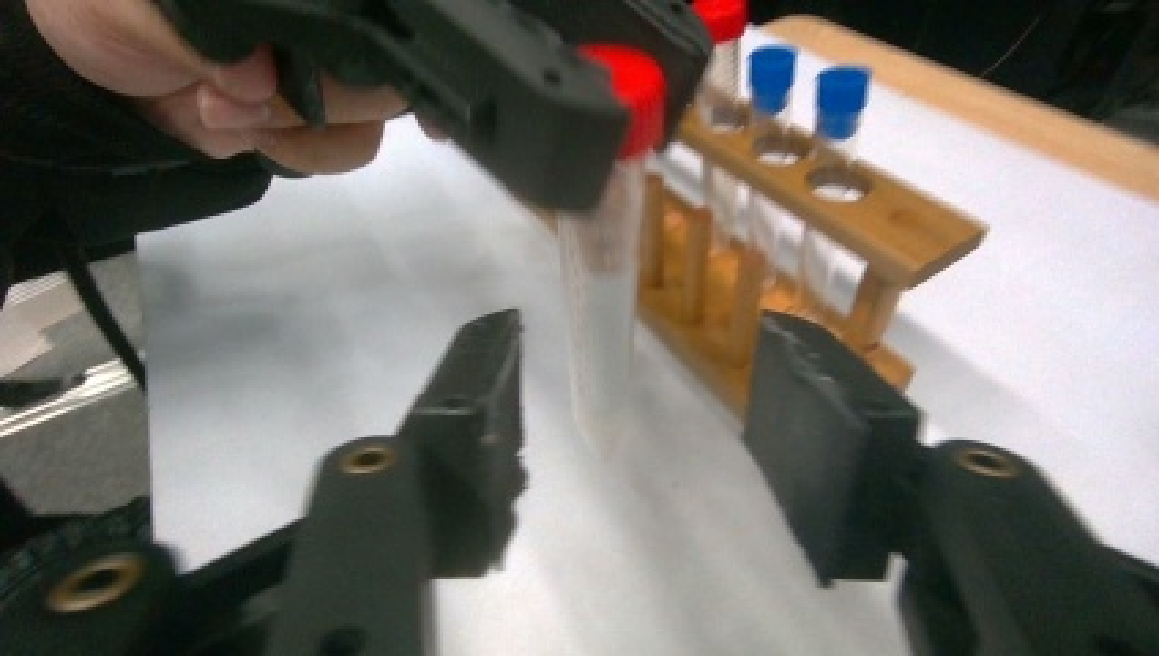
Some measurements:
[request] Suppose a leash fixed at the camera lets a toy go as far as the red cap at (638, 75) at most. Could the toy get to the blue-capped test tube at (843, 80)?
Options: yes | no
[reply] no
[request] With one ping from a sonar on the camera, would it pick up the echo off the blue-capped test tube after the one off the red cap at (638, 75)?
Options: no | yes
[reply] yes
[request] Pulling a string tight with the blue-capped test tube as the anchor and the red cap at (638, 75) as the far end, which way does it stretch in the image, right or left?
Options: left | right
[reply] left
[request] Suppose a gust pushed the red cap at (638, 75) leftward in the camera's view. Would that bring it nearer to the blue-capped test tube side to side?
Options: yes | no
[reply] no
